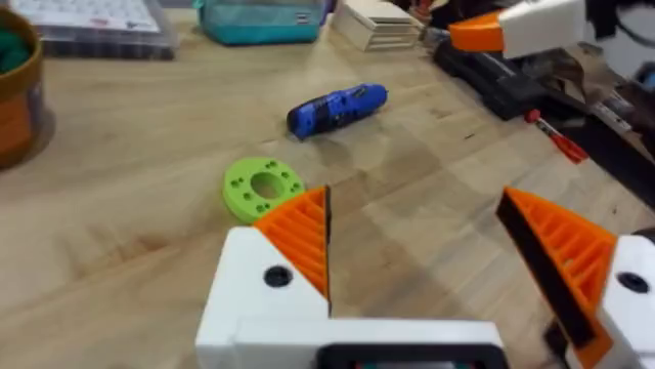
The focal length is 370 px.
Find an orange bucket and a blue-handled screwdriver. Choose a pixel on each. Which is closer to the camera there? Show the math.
Orange bucket: at (15, 92), depth ≈ 27.9 cm
Blue-handled screwdriver: at (338, 109), depth ≈ 52.1 cm
Comparison: 27.9 < 52.1
Answer: orange bucket
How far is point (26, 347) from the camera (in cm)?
25.1
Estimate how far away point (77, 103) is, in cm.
40.2
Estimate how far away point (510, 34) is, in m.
0.291
